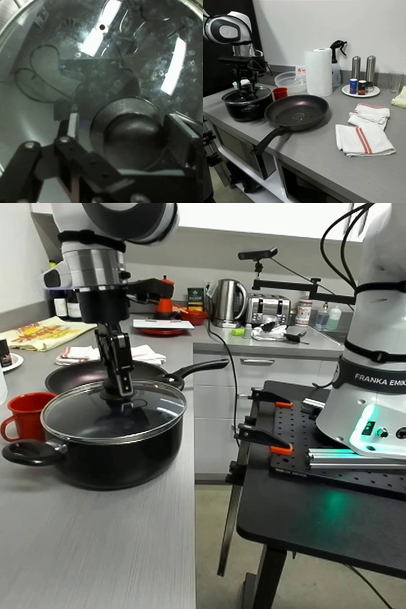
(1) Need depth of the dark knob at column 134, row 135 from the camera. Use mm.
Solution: Approximately 147 mm.
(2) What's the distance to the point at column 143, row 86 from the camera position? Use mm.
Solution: Roughly 170 mm from the viewpoint.
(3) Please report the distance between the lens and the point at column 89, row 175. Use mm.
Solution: 88 mm from the camera.
